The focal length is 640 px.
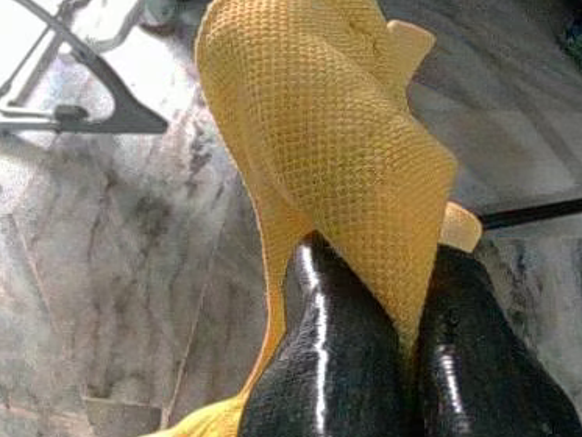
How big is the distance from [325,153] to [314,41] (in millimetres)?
18

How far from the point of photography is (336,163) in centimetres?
7.3

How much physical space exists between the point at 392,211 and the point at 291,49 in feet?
0.085

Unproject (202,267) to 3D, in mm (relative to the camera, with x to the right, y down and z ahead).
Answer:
(-124, 71, 903)

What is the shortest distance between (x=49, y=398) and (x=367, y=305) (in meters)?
0.792

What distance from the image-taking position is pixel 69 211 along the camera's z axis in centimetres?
94.5

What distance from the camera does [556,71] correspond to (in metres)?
1.269

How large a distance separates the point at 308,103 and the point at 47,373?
31.52 inches

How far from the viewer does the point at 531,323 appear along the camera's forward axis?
34.73 inches

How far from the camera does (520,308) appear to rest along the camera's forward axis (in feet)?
2.939

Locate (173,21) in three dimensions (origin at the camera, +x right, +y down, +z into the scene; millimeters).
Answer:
(-222, -380, 1242)

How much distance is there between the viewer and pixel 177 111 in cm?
109.1

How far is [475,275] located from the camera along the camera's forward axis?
7.1cm

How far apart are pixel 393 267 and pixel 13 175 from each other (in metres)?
1.005

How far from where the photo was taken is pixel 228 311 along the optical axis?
34.01 inches

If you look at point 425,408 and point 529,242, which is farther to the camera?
point 529,242

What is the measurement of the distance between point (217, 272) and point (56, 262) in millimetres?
218

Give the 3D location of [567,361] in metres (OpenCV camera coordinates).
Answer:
(0.389, 0.202, 0.850)

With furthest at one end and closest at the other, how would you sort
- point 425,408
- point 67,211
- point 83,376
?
point 67,211 > point 83,376 > point 425,408

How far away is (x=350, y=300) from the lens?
0.217 ft

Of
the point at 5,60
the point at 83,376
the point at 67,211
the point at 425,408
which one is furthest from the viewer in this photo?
the point at 5,60

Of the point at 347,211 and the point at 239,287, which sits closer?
the point at 347,211

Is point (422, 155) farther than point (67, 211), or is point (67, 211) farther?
point (67, 211)
